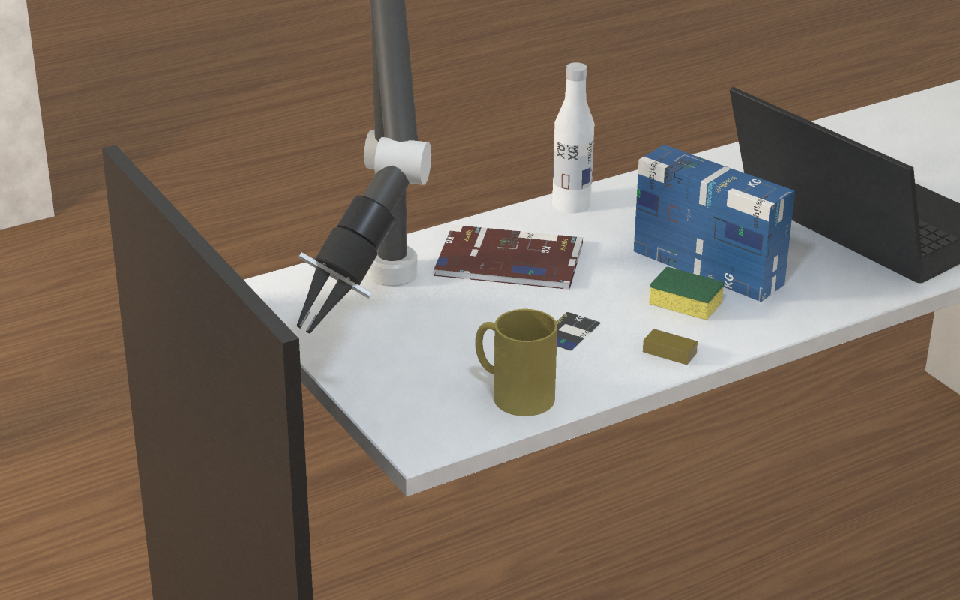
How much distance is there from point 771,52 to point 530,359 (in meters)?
2.846

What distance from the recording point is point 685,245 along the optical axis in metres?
2.601

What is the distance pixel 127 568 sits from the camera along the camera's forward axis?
3.035m

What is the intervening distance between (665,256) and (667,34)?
8.134 feet

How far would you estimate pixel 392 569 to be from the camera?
3.037m

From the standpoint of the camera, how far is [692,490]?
10.600ft

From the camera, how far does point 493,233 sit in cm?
269.3

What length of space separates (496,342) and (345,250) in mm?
231

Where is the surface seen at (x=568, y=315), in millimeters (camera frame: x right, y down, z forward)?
(123, 21, 2517)

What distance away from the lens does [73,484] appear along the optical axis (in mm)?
3234

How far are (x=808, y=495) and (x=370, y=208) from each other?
1.315 meters

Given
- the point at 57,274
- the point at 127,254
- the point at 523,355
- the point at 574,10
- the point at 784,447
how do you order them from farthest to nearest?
the point at 574,10
the point at 57,274
the point at 784,447
the point at 127,254
the point at 523,355

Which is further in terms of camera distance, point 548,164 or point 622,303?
point 548,164

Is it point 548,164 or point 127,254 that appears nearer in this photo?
point 127,254

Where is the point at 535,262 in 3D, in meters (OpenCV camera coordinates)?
(0.080, -0.055, 2.621)

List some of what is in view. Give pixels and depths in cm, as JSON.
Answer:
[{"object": "box", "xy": [713, 221], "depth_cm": 254.9}, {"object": "mug", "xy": [522, 361], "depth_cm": 226.5}]

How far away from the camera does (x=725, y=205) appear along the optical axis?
252.3 cm

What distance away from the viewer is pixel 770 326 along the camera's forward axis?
2.496m
